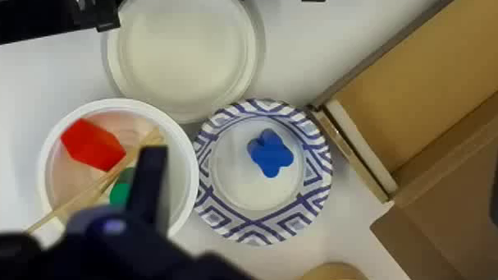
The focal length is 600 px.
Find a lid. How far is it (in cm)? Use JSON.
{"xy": [184, 42], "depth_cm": 63.6}
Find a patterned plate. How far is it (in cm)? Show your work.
Location: (261, 228)
Edge pixels: (263, 99), (263, 245)
Size in pixels = 245 - 99 = 146 px
Real size ≈ 15.2 cm
Depth = focal length × real size / size in pixels = 600 × 15.2 / 146 = 62.5 cm
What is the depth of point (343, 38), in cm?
64.4
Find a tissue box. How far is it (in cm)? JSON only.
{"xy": [486, 80], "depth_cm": 65.1}
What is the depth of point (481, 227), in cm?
54.9
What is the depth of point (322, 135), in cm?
61.8
